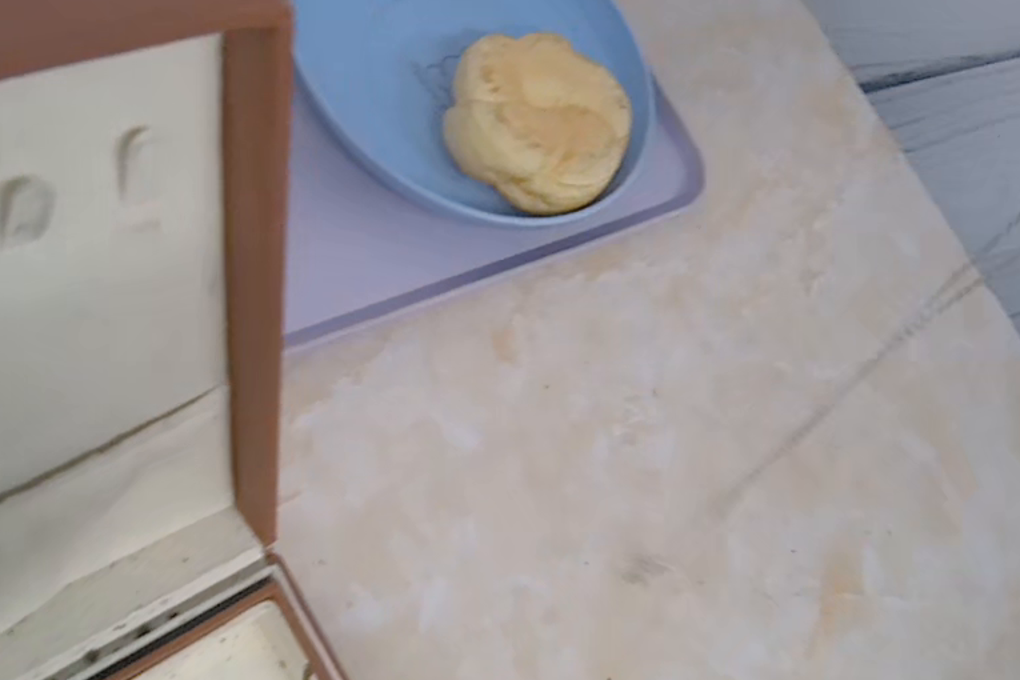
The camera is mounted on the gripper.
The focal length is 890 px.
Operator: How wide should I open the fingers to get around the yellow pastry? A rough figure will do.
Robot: About 0.09 meters.
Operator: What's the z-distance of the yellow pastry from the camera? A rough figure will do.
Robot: About 0.42 meters.
